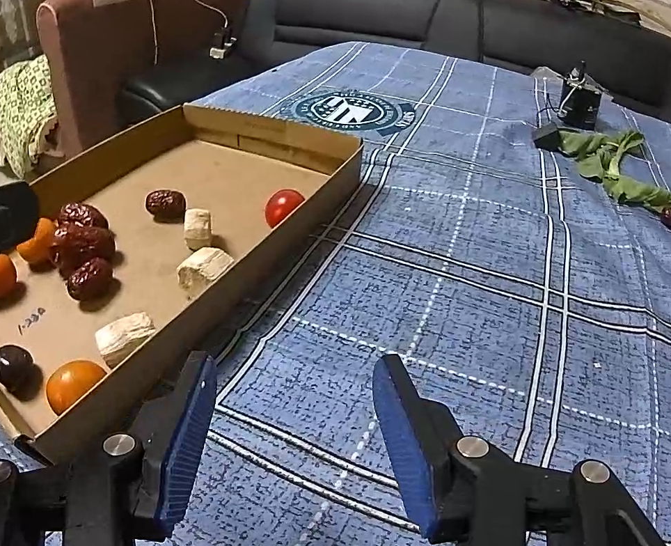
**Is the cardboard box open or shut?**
The cardboard box is open at the top.

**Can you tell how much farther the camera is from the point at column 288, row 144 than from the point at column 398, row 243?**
Approx. 6.7 cm

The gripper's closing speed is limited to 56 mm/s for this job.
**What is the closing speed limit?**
The gripper's closing speed limit is 56 mm/s.

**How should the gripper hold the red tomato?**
Gently, with a light squeeze.

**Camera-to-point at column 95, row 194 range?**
Approx. 32.5 cm

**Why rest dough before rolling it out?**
Resting relaxes the gluten, so the dough rolls out without springing back.

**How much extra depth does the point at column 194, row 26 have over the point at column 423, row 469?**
Approx. 139.2 cm

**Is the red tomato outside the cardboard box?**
No, the red tomato is inside the box.

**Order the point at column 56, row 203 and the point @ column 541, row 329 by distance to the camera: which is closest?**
The point @ column 541, row 329

